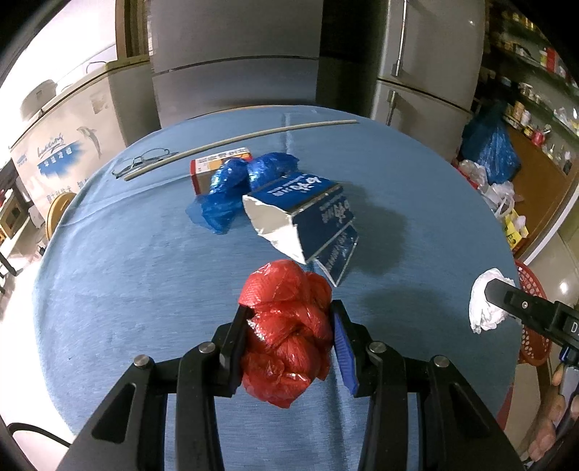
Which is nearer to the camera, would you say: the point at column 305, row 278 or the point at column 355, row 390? The point at column 355, row 390.
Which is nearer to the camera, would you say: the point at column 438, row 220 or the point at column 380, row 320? The point at column 380, row 320.
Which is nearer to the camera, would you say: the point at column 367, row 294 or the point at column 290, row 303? The point at column 290, row 303.
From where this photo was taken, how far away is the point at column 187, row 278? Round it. Approx. 20cm.
